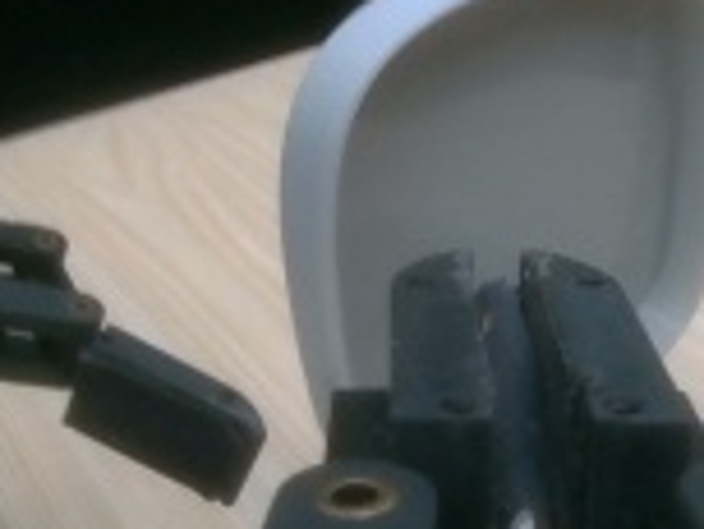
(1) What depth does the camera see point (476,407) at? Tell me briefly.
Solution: Point (476,407) appears at a camera distance of 75 millimeters.
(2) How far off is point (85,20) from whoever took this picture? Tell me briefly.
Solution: Point (85,20) has a depth from the camera of 775 millimeters.
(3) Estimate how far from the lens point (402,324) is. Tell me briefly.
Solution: Seen from the camera, point (402,324) lies at a depth of 91 millimeters.
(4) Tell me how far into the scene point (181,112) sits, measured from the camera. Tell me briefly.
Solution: Point (181,112) sits 479 millimeters from the camera.
